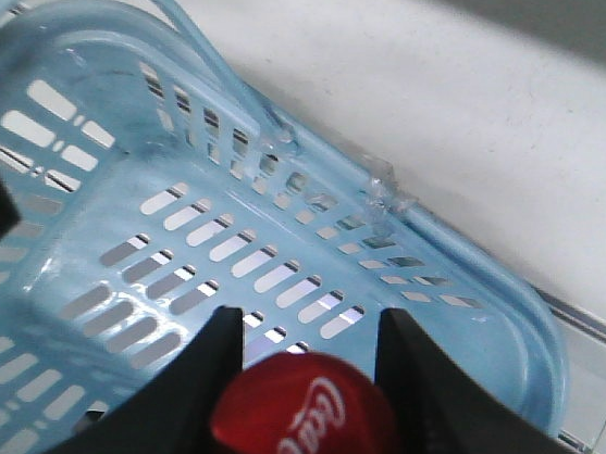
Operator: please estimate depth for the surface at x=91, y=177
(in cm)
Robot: 34.7 centimetres from the camera.
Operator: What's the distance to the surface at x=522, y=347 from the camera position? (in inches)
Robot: The camera is 8.5 inches from the surface at x=522, y=347.
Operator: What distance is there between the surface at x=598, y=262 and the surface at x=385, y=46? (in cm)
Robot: approx 17.7 centimetres
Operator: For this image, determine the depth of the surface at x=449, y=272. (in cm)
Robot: The depth is 22.2 centimetres.
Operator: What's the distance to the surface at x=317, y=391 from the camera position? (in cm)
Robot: Maybe 8.4 centimetres.
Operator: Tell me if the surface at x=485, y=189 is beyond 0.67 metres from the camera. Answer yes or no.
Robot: No.
